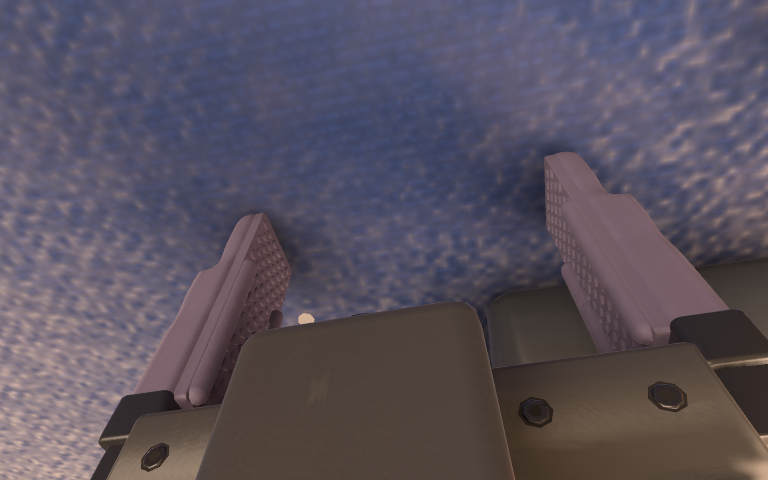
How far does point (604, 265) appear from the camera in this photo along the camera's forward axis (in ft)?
0.325

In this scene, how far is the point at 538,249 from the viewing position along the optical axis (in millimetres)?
165

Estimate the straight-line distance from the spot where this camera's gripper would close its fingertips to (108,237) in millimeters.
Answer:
110

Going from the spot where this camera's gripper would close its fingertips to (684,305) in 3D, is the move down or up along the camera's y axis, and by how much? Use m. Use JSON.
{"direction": "down", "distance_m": 0.020}

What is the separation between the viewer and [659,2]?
0.385 feet

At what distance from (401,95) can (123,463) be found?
0.110m

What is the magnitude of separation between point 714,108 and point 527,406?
12.1cm

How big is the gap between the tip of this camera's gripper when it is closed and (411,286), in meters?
0.032

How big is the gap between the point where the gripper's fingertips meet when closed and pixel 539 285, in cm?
6.2

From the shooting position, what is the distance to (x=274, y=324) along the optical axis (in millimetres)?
143

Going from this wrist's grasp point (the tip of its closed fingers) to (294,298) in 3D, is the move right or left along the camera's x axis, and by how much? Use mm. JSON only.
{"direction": "left", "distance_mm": 44}

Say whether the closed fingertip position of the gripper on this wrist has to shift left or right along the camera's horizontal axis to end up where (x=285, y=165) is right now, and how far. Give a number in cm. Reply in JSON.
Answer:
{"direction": "left", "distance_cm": 4.0}

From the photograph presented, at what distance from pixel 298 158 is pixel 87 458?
238 millimetres

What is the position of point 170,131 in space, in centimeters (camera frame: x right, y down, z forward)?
(-6.7, -3.4, 14.0)

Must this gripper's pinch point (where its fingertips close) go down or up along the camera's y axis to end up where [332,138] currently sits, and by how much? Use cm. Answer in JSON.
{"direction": "up", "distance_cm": 2.4}

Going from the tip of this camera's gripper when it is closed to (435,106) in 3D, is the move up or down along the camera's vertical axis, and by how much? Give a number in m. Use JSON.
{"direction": "up", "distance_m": 0.032}

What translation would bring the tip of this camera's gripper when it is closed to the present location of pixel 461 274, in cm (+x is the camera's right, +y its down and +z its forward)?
(2.2, 2.1, 1.5)

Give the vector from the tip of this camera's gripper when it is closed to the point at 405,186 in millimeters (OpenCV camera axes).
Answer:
(-1, -10, -7)

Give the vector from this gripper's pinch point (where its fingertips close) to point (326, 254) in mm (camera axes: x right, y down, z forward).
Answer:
(-29, 13, 10)

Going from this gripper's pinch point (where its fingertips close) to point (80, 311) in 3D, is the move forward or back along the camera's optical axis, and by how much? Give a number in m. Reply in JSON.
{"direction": "forward", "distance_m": 0.030}
